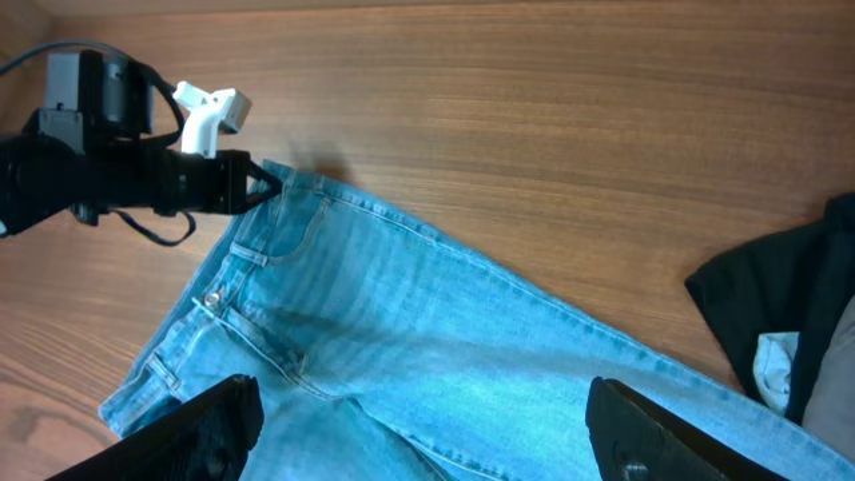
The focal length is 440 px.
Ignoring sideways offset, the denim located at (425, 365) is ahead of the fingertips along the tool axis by 10in.
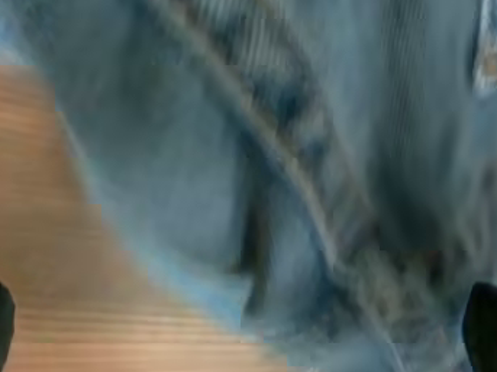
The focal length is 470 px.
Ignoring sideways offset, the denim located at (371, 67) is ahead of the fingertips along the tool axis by 2in.
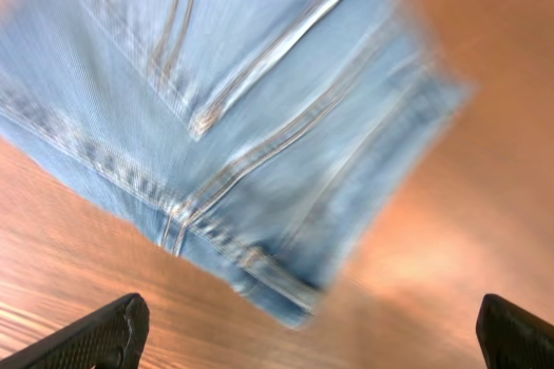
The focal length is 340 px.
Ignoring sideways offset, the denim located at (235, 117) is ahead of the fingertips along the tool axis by 5in.
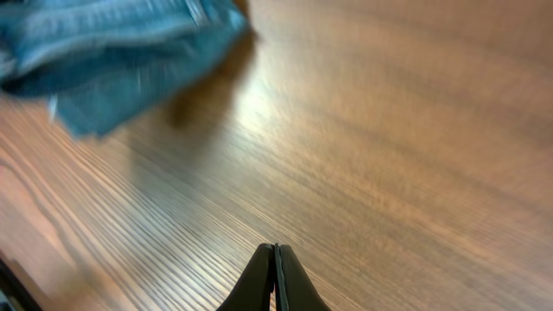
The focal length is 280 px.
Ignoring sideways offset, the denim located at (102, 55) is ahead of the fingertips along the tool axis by 8in.
